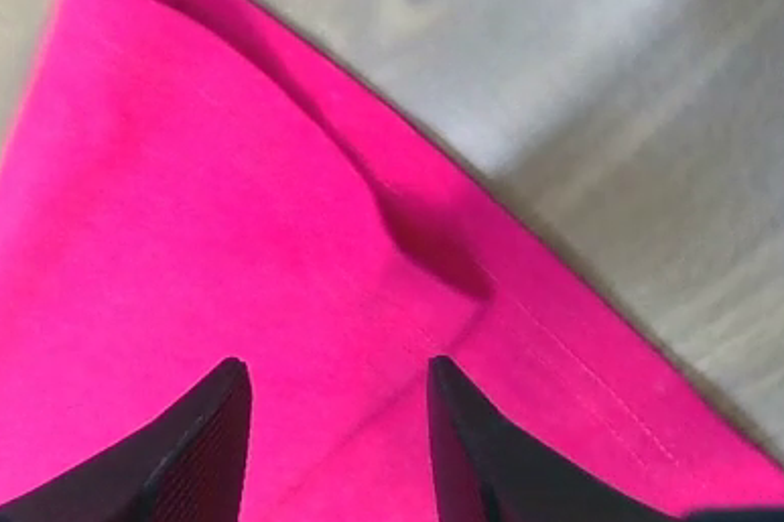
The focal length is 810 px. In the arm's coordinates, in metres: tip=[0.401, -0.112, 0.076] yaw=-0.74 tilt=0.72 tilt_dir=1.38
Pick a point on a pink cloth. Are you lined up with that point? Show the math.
Pink cloth: at (208, 196)
Spot straight below the gripper: (433, 298)
Gap right in the image ~ -0.063 m
Gap up in the image ~ 0.021 m
Image right, in the arm's axes = (cos(yaw), sin(yaw)) = (cos(-0.74), sin(-0.74)) = (0.738, -0.674)
Image up, in the arm's axes = (-sin(yaw), cos(yaw)) = (0.674, 0.738)
Move = gap right * image right + gap up * image up = -0.063 * (0.738, -0.674) + 0.021 * (0.674, 0.738) = (-0.032, 0.058) m
New position = tip + move = (0.401, -0.112) + (-0.032, 0.058) = (0.369, -0.054) m
Distance to move = sqrt((-0.032)**2 + 0.058**2) = 0.066 m
Lined up (within 0.02 m)? 0.066 >= 0.02, so no
